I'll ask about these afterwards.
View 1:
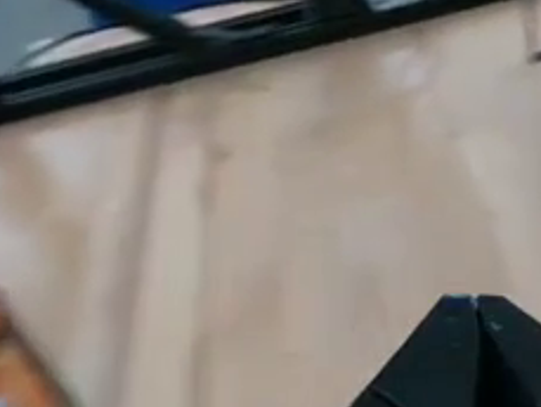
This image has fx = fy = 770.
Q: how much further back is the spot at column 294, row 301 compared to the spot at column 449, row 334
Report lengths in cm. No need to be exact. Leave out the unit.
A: 40
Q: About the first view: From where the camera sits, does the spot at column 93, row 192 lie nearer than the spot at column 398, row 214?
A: no
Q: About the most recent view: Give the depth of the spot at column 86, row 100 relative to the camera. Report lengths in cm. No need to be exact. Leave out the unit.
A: 78
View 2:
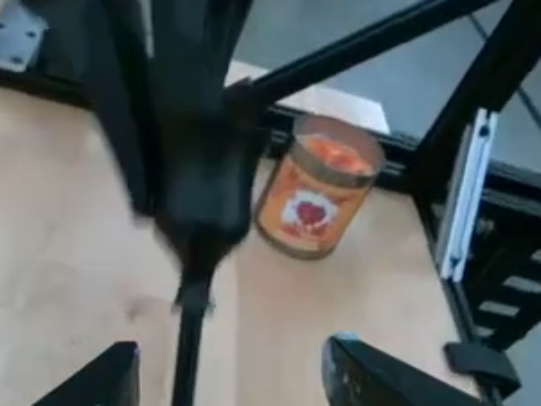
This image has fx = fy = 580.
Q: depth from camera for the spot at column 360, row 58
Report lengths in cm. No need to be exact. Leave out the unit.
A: 53
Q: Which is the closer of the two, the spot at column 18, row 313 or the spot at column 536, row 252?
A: spot at column 18, row 313
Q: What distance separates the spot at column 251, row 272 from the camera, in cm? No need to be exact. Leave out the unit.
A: 45
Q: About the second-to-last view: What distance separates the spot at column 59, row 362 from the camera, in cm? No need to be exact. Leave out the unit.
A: 50
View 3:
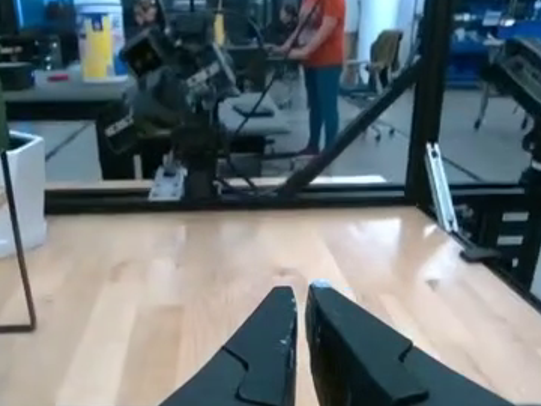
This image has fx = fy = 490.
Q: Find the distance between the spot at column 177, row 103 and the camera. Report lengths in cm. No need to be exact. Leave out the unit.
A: 57
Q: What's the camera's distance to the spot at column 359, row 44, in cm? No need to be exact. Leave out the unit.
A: 531
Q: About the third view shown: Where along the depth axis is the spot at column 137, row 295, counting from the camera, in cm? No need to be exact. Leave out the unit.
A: 54
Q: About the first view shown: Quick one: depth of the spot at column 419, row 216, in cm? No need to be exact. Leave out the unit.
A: 51
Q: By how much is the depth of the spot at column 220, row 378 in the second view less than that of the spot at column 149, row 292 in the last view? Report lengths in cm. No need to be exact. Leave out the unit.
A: 17
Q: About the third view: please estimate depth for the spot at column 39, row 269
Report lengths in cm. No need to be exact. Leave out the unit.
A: 58
